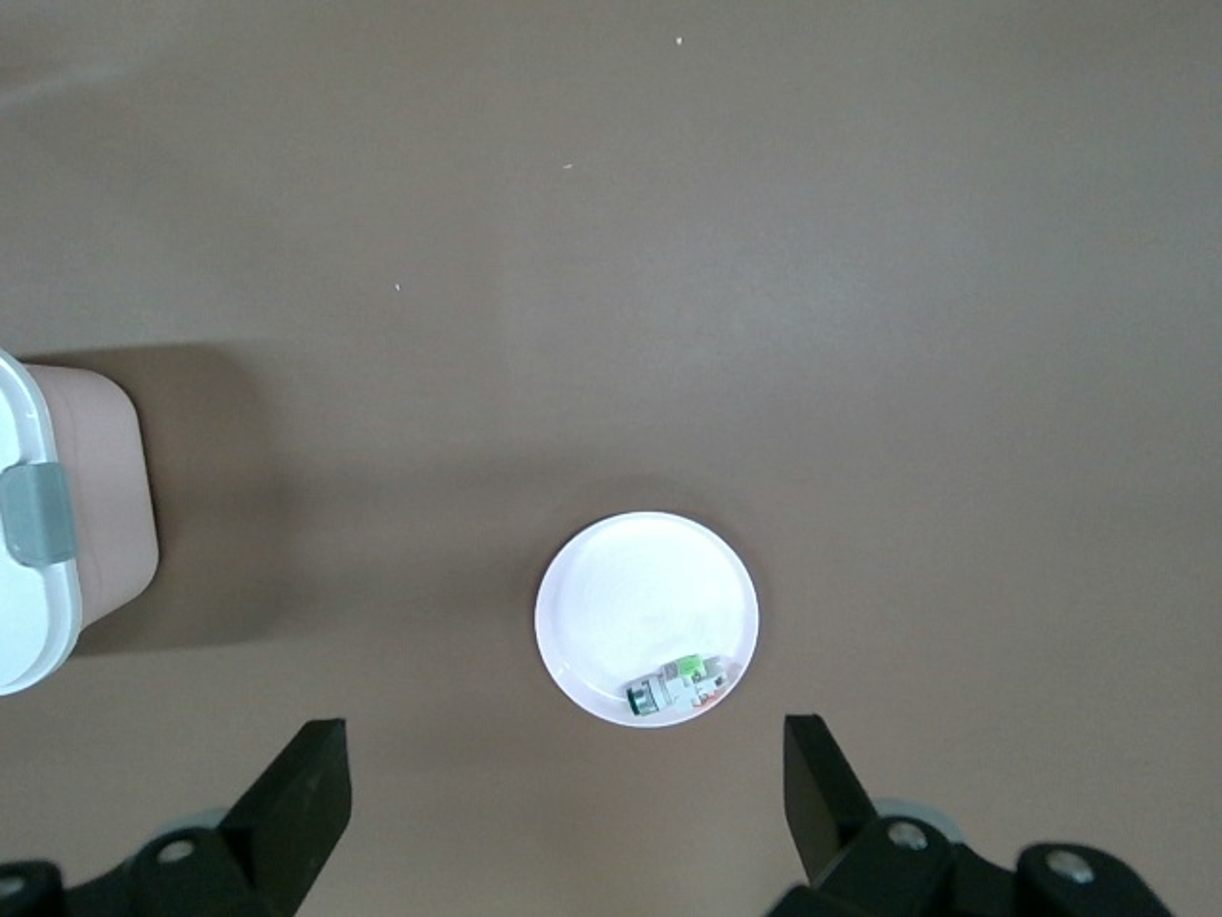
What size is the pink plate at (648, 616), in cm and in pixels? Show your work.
Real size ≈ 18.7 cm
Edge pixels: (533, 619), (758, 619)
Size in pixels = 758 - 533 = 225 px
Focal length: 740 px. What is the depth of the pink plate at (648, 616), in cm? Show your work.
Distance = focal length * real size / size in pixels = 740 * 18.7 / 225 = 61.5 cm
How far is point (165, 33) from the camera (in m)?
0.57
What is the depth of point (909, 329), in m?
0.59
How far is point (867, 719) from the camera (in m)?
0.63
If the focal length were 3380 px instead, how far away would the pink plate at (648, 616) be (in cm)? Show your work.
Distance = focal length * real size / size in pixels = 3380 * 18.7 / 225 = 280.9 cm
